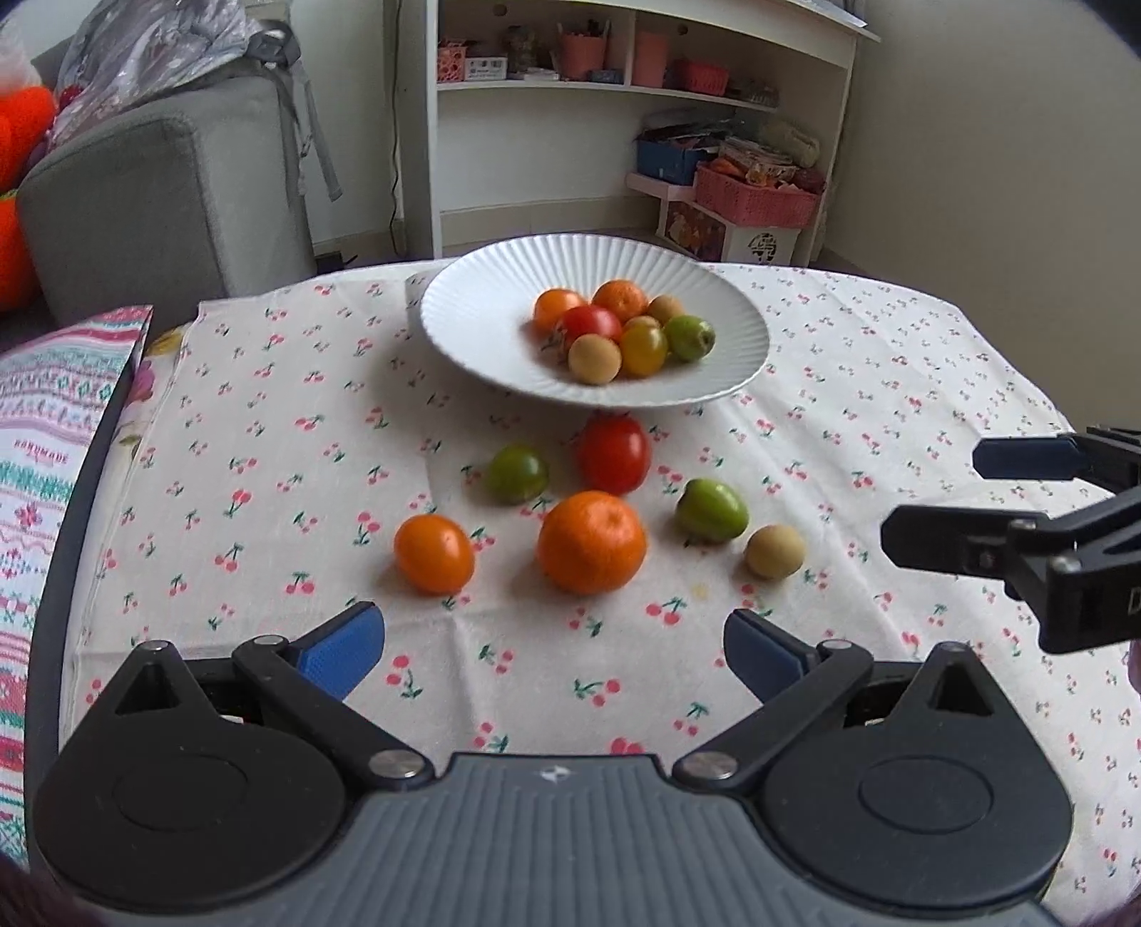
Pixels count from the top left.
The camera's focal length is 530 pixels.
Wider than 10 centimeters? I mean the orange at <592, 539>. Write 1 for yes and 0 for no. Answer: 0
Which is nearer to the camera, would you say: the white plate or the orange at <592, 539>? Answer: It's the orange.
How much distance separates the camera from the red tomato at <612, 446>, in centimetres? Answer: The camera is 24 centimeters from the red tomato at <612, 446>.
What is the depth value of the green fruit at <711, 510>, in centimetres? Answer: I'd estimate 23 centimeters.
